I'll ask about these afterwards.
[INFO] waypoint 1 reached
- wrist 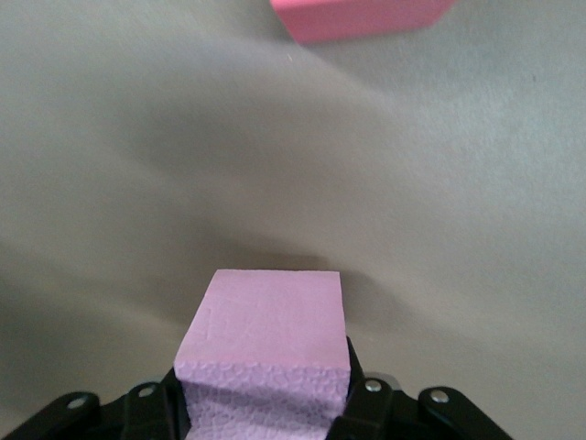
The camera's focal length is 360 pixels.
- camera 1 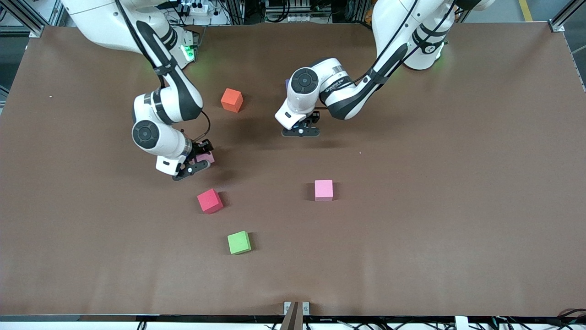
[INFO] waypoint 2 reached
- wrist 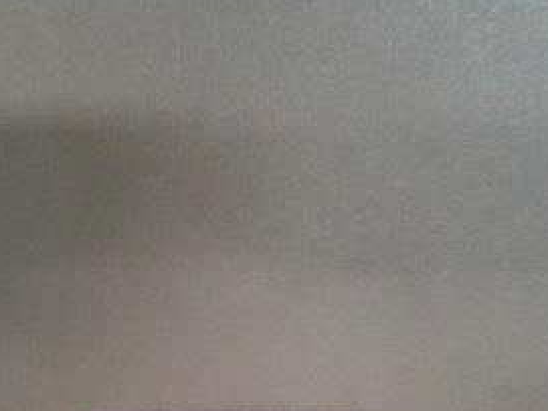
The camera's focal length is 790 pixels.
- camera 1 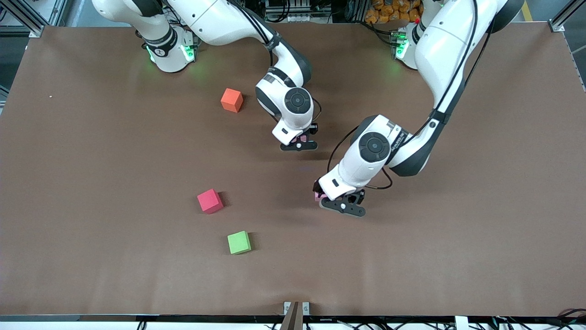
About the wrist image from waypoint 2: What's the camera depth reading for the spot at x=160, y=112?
About 0.160 m from the camera.
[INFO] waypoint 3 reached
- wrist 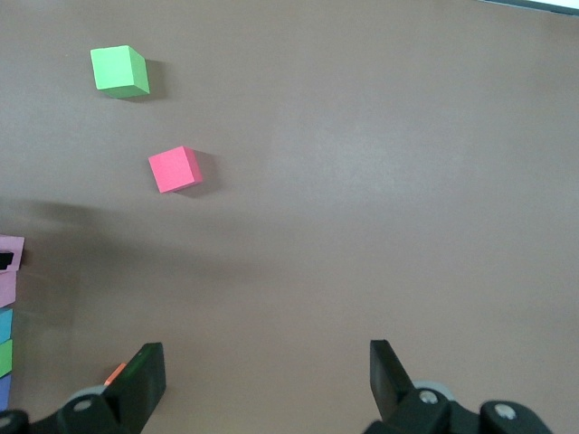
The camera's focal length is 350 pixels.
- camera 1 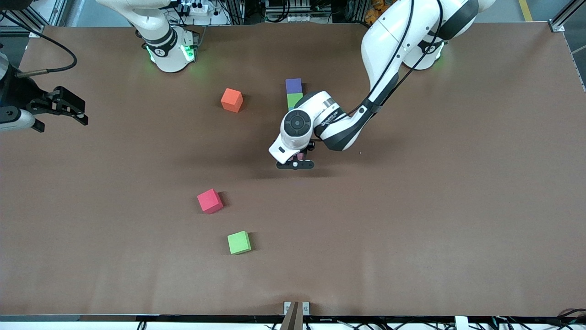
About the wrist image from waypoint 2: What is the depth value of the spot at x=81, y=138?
Estimated at 0.160 m.
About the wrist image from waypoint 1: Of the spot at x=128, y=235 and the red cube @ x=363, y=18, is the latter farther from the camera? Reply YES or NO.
NO
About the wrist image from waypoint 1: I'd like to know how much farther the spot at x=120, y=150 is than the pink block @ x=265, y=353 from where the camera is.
0.071 m farther.
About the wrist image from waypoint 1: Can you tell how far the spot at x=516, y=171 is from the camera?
I'd say 0.163 m.
